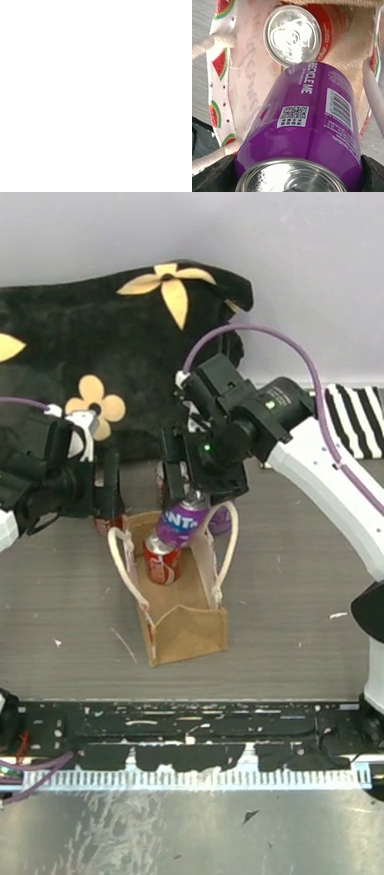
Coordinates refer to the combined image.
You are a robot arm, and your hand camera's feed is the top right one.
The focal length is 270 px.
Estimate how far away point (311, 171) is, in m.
0.11
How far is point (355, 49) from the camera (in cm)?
32.8
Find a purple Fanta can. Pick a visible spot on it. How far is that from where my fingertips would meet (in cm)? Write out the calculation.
Where the fingertips would meet: pixel (298, 160), depth ≈ 14.9 cm
Purple Fanta can: pixel (306, 133), depth ≈ 11.6 cm
Forward = object depth - fingertip depth = 11.6 - 14.9 = -3.3 cm
Right of the fingertips ≈ 0.4 cm
Down from the fingertips ≈ -1.6 cm
Distance = √(forward² + right² + down²) = √((-3.3)² + 0.4² + (-1.6)²) = 3.7 cm
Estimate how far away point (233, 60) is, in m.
0.25
